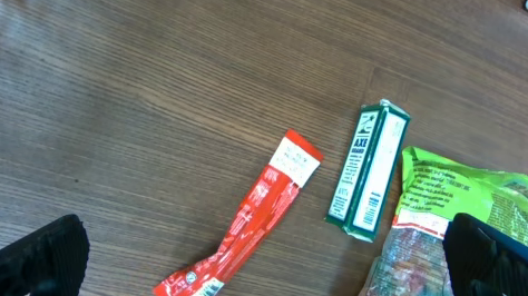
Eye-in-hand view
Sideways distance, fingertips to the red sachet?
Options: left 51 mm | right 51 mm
left 51 mm
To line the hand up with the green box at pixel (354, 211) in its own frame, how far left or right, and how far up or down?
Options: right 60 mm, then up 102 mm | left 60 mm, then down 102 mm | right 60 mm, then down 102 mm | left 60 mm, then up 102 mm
right 60 mm, then down 102 mm
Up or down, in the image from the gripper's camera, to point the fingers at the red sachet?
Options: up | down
down
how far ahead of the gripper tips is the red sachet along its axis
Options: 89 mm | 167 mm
89 mm
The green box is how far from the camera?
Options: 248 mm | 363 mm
248 mm
